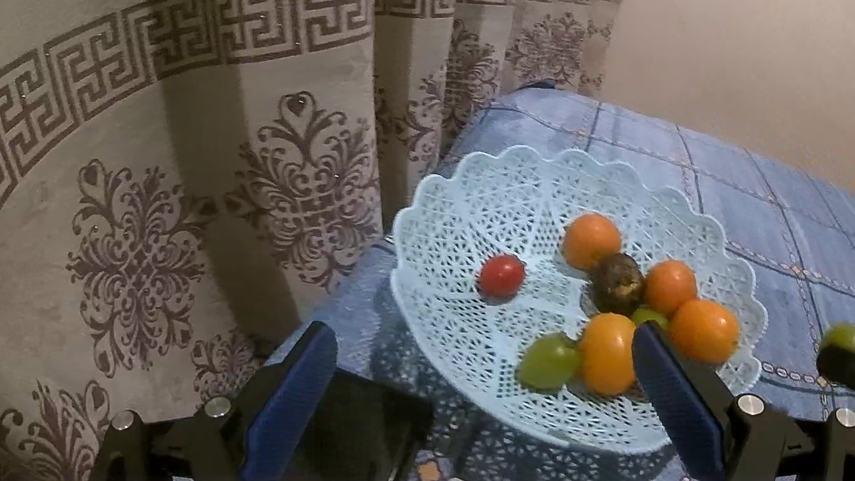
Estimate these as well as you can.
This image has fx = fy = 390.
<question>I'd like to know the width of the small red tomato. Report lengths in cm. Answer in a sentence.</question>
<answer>Side to side, the width of the small red tomato is about 3 centimeters.</answer>
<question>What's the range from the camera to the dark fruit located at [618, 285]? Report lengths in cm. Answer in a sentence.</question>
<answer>In camera coordinates, the dark fruit located at [618, 285] has a depth of 21 centimeters.</answer>
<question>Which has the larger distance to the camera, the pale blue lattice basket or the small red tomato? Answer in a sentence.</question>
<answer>Of the pale blue lattice basket and the small red tomato, the more distant from the viewpoint is the pale blue lattice basket.</answer>
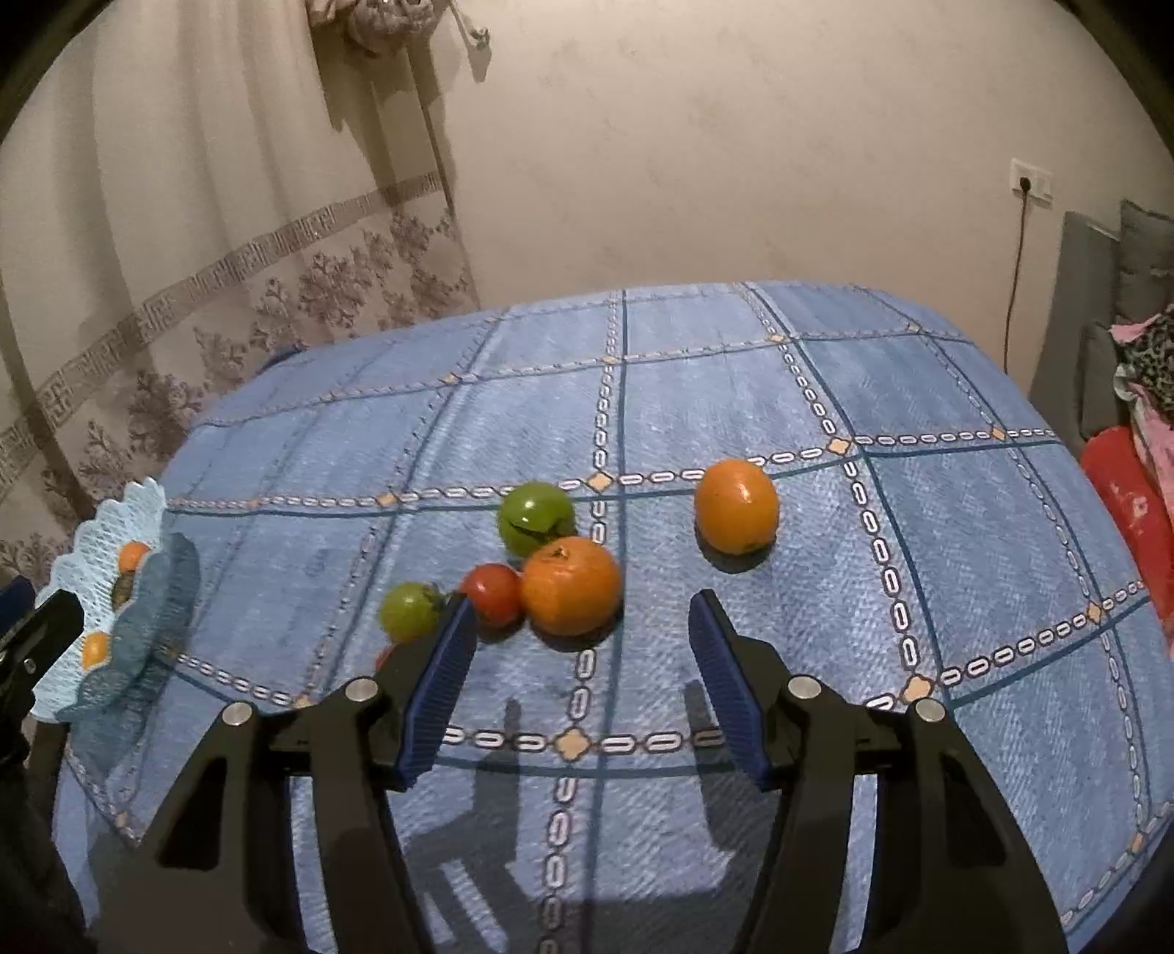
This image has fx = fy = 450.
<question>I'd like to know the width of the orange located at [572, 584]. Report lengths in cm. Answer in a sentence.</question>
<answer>Side to side, the width of the orange located at [572, 584] is about 4 centimeters.</answer>
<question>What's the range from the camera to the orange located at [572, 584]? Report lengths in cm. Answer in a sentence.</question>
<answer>In camera coordinates, the orange located at [572, 584] has a depth of 16 centimeters.</answer>
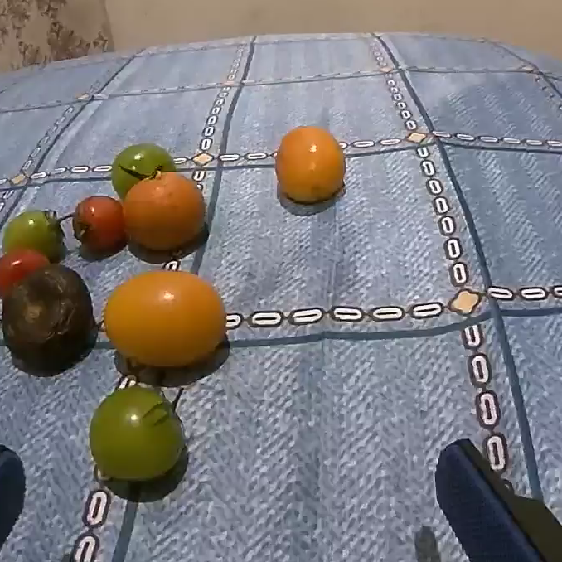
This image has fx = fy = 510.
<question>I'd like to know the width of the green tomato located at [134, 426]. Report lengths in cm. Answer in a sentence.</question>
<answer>Side to side, the width of the green tomato located at [134, 426] is about 3 centimeters.</answer>
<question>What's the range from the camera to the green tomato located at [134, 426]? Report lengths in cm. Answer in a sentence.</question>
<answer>In camera coordinates, the green tomato located at [134, 426] has a depth of 14 centimeters.</answer>
